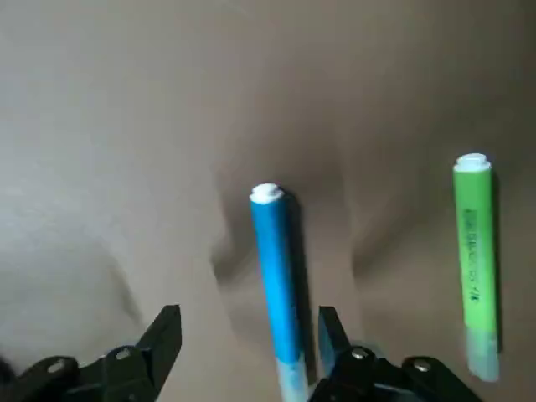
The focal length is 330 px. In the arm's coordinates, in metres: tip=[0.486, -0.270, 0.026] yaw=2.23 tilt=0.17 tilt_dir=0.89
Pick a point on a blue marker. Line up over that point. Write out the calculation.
Blue marker: at (277, 276)
Where the gripper would land: (251, 293)
Gap right in the picture ≈ 0.013 m
Gap up in the picture ≈ 0.015 m
Picture right, in the arm's axes = (cos(yaw), sin(yaw)) = (cos(2.23), sin(2.23)) = (-0.612, 0.790)
Picture up, in the arm's axes = (-sin(yaw), cos(yaw)) = (-0.790, -0.612)
Move = gap right × picture right + gap up × picture up = 0.013 × (-0.612, 0.790) + 0.015 × (-0.790, -0.612) = (-0.020, 0.001) m
Goal = tip + move = (0.486, -0.270) + (-0.020, 0.001) = (0.466, -0.269) m
Distance to move = √((-0.020)² + 0.001²) = 0.02002 m
Lined up before the move (within 0.02 m)? 0.02002 ≥ 0.02, so no
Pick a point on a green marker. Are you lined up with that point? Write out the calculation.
Green marker: at (474, 260)
Where the gripper would land: (251, 293)
Gap right in the picture ≈ 0.114 m
Gap up in the picture ≈ 0.021 m
Picture right, in the arm's axes = (cos(yaw), sin(yaw)) = (cos(2.23), sin(2.23)) = (-0.612, 0.790)
Picture up, in the arm's axes = (-sin(yaw), cos(yaw)) = (-0.790, -0.612)
Move = gap right × picture right + gap up × picture up = 0.114 × (-0.612, 0.790) + 0.021 × (-0.790, -0.612) = (-0.086, 0.077) m
Goal = tip + move = (0.486, -0.270) + (-0.086, 0.077) = (0.400, -0.193) m
Distance to move = √((-0.086)² + 0.077²) = 0.115 m
Lined up (within 0.02 m)? 0.115 ≥ 0.02, so no
